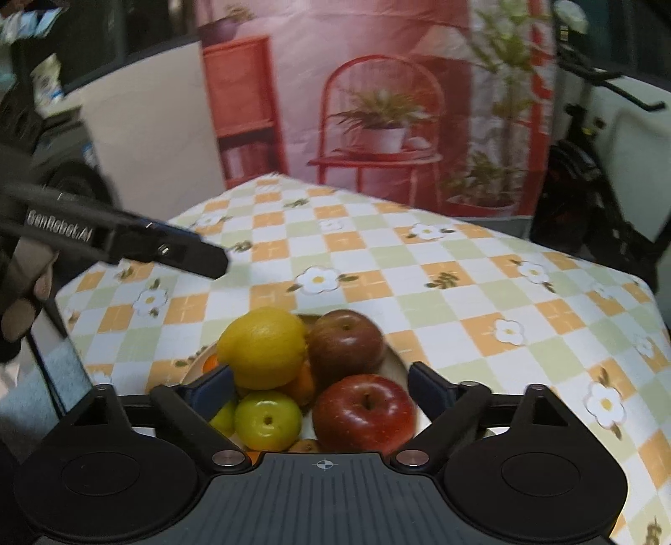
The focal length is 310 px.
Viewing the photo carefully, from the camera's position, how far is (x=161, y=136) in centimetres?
105.8

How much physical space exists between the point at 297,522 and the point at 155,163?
4.663 ft

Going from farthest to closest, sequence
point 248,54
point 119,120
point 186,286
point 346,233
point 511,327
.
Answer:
point 119,120, point 248,54, point 346,233, point 186,286, point 511,327

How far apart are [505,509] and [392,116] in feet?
3.382

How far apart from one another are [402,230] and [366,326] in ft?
0.928

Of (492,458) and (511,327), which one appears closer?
(492,458)

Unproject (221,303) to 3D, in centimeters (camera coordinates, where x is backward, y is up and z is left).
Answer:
(-36.6, -1.2, 12.1)

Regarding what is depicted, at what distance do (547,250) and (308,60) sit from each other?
2.610ft

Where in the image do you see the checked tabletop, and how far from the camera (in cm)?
(461, 294), 34.4 cm

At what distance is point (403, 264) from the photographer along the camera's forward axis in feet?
1.315

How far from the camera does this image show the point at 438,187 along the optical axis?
1.022 metres

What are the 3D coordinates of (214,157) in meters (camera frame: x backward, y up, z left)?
(-1.147, 0.559, 0.438)

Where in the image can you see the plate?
(396, 356)

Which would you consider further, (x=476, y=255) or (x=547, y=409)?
(x=476, y=255)

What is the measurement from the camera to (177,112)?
100.9 cm

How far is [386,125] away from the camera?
876 mm

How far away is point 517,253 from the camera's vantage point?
1.332ft

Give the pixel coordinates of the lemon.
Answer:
[262, 347]

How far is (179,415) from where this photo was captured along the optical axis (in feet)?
0.235

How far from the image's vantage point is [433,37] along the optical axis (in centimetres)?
68.2
